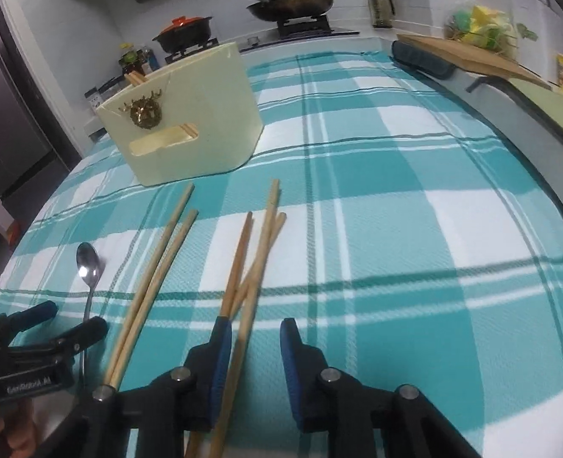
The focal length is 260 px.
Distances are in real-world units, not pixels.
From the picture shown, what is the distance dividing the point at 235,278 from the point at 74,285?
0.190m

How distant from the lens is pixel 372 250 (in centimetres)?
16.4

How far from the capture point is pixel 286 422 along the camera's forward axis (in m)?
0.102

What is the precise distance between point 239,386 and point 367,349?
0.234ft

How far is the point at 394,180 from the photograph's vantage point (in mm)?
205

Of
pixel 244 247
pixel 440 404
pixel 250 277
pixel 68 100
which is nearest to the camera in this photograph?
pixel 440 404

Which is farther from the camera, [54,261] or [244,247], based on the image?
[54,261]

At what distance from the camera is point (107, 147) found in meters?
0.513

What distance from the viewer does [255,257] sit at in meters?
0.177

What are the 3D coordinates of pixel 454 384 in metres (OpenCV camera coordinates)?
(0.092, 0.075, 0.094)

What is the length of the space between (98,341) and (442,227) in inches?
10.75

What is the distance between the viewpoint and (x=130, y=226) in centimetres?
24.7

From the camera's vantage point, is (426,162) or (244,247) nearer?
(244,247)

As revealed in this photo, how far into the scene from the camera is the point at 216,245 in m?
0.198

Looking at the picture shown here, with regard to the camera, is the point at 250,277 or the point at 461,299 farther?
the point at 250,277

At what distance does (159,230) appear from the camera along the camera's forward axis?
228mm

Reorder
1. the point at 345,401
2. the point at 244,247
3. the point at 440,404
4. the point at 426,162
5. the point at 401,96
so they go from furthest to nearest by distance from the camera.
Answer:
the point at 401,96 → the point at 426,162 → the point at 244,247 → the point at 440,404 → the point at 345,401

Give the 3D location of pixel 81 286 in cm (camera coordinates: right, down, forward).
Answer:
(-20.0, 5.3, 20.1)

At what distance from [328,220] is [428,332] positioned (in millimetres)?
106

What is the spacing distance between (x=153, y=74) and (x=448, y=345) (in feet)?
1.403

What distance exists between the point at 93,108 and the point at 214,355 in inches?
41.16

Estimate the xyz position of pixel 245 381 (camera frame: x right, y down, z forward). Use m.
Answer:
(-0.018, 0.081, 0.122)

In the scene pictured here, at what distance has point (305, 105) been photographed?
35.4cm
